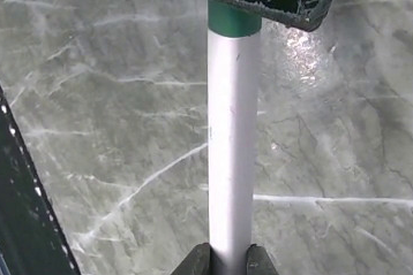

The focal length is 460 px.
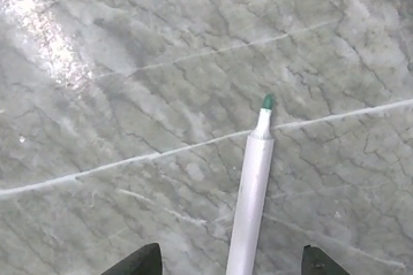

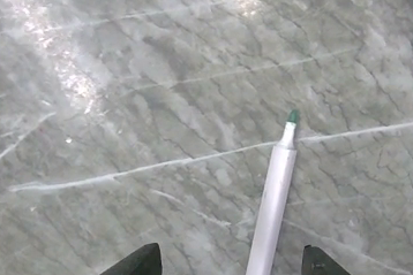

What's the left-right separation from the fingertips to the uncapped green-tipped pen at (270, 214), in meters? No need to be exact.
0.02 m right
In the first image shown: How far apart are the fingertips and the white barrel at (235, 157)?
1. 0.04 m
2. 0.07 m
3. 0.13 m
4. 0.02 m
1. 0.04 m
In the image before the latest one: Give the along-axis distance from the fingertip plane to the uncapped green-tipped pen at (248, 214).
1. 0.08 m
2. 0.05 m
2. 0.05 m
